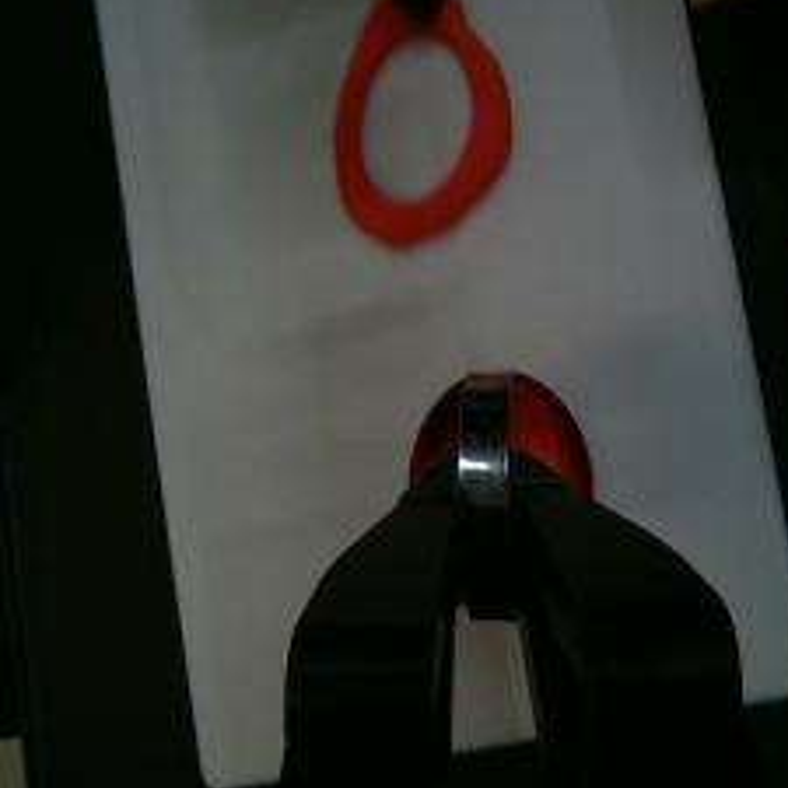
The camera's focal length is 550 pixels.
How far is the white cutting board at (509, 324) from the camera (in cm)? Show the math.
Real size ≈ 29.6 cm
Edge pixels: (150, 375), (736, 292)
Size in pixels = √((736 - 150)² + (375 - 292)²) = 592 px
Depth = focal length × real size / size in pixels = 550 × 29.6 / 592 = 27.5 cm
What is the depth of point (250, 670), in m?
0.277
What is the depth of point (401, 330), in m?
0.270
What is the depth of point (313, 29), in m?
0.289
